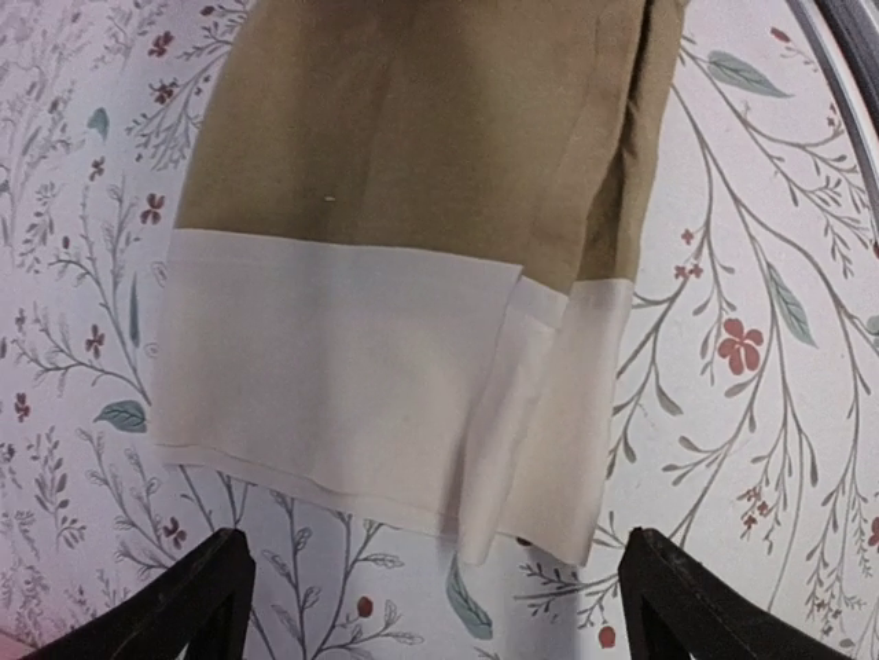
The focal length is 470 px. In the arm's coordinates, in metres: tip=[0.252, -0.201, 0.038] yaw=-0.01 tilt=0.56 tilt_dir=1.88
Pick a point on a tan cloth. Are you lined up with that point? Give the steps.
Tan cloth: at (474, 136)
Where the gripper would land: (459, 516)
Gap right in the picture: about 0.006 m
Gap up in the picture: about 0.110 m
Picture right, in the arm's axes = (cos(yaw), sin(yaw)) = (cos(-0.01), sin(-0.01)) = (1.000, -0.010)
Picture up, in the arm's axes = (-sin(yaw), cos(yaw)) = (0.010, 1.000)
Move = gap right * picture right + gap up * picture up = 0.006 * (1.000, -0.010) + 0.110 * (0.010, 1.000) = (0.007, 0.110) m
Goal = tip + move = (0.252, -0.201) + (0.007, 0.110) = (0.259, -0.091) m
Length of the move = sqrt(0.007^2 + 0.110^2) = 0.110 m
Lined up (within 0.02 m)? 0.110 >= 0.02, so no
